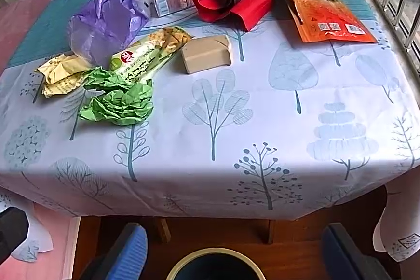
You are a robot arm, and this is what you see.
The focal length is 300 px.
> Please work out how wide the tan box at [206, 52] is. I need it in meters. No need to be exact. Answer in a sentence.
The real width of the tan box at [206, 52] is roughly 0.06 m.
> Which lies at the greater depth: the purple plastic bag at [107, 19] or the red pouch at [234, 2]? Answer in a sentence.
Comparing how far the purple plastic bag at [107, 19] and the red pouch at [234, 2] are from the camera, the farther is the red pouch.
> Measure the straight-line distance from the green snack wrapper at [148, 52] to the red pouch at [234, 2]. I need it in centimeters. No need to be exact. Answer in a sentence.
The actual distance between the green snack wrapper at [148, 52] and the red pouch at [234, 2] is close to 14 cm.
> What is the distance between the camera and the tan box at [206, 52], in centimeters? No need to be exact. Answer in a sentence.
The tan box at [206, 52] appears at a camera distance of 33 cm.
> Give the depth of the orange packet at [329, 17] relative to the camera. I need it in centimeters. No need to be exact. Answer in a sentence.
The orange packet at [329, 17] lies at roughly 35 cm from the camera.
